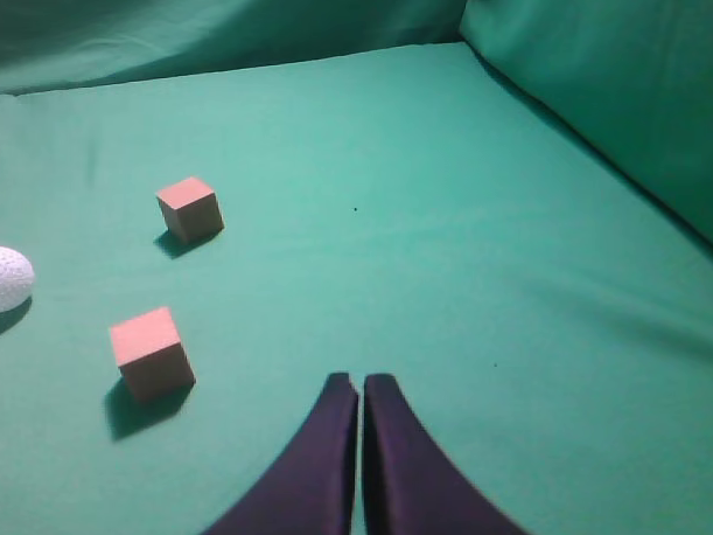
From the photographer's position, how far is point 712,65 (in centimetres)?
31.4

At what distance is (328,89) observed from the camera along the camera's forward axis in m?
0.571

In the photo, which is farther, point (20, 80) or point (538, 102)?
point (20, 80)

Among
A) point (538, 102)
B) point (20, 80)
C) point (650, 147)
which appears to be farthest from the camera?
point (20, 80)

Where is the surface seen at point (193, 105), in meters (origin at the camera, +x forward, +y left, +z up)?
(0.569, 0.163, 0.161)

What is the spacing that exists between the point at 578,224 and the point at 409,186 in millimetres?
121

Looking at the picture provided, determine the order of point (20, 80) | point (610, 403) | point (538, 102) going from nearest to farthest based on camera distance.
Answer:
1. point (610, 403)
2. point (538, 102)
3. point (20, 80)

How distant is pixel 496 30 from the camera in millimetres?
557

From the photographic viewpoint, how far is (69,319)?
33.9 centimetres

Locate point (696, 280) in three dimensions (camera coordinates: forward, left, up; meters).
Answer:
(0.316, -0.186, -0.007)

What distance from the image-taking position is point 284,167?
0.457 meters

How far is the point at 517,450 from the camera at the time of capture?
0.812ft

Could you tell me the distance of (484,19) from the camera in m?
0.586

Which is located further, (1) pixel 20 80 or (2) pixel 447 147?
(1) pixel 20 80

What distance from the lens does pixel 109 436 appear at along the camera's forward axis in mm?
272

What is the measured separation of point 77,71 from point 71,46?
0.031 meters

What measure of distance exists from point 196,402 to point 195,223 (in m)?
0.142

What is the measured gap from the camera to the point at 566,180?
15.95 inches

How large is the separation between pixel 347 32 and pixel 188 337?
0.456 metres

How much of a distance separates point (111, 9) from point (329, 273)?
1.569ft

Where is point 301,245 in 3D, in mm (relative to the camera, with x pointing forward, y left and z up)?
(374, 36, 14)

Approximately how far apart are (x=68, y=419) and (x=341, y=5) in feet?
1.690
